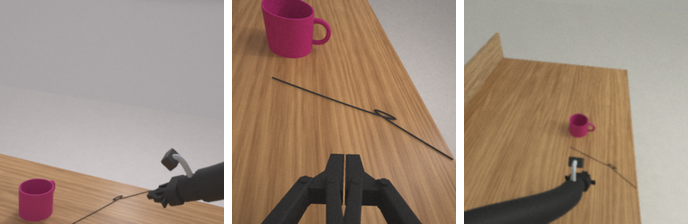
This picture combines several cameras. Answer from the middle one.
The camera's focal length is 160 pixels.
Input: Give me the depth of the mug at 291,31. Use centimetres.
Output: 27.5 cm
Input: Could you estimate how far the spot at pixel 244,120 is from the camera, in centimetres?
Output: 22.0 cm
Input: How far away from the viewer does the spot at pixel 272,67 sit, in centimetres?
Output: 29.2 cm
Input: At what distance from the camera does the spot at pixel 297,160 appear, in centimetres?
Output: 20.4 cm
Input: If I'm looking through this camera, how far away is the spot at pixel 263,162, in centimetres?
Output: 19.3 cm
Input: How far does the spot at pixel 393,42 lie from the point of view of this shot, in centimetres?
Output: 194.6 cm
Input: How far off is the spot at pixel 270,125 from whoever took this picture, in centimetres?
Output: 22.3 cm
